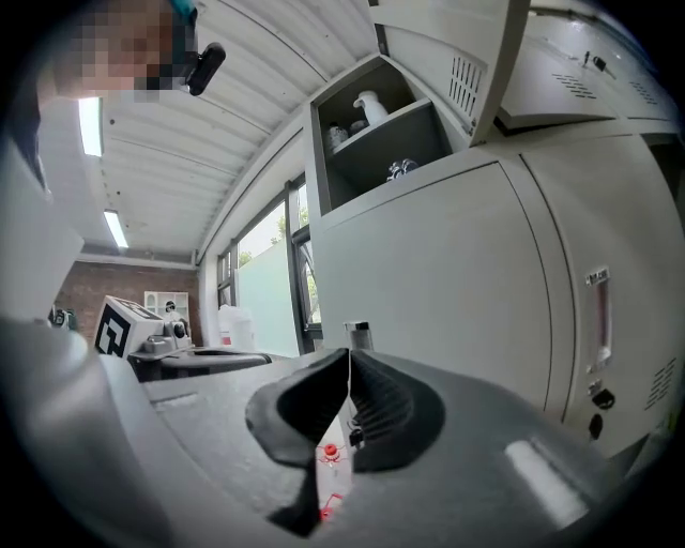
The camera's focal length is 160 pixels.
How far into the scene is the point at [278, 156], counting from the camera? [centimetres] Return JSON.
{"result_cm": 129.0}
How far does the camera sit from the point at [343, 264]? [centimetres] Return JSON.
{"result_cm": 23.5}
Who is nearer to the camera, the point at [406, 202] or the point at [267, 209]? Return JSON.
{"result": "point at [406, 202]"}
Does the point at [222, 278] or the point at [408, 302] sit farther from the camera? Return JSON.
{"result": "point at [222, 278]"}
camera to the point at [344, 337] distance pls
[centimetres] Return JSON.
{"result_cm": 22.3}
